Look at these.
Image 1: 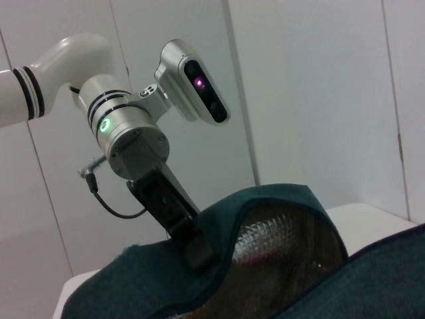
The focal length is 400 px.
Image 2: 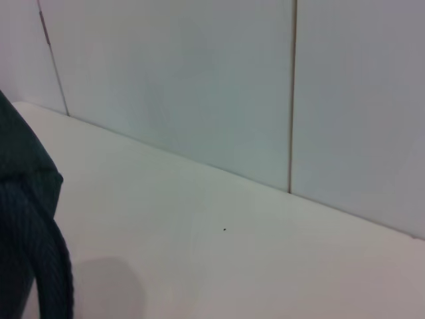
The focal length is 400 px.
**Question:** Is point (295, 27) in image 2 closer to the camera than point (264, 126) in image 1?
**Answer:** Yes

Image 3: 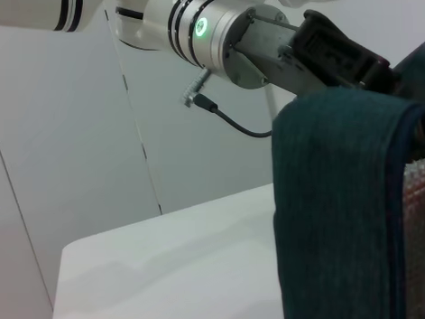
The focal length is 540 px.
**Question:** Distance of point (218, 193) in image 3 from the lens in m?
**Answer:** ~1.59 m

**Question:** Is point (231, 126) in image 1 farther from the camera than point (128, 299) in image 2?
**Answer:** Yes

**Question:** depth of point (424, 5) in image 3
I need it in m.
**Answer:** ~0.78 m

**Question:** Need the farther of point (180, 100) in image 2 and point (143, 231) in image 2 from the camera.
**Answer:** Point (180, 100) in image 2

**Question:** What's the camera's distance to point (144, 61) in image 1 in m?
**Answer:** ~1.43 m

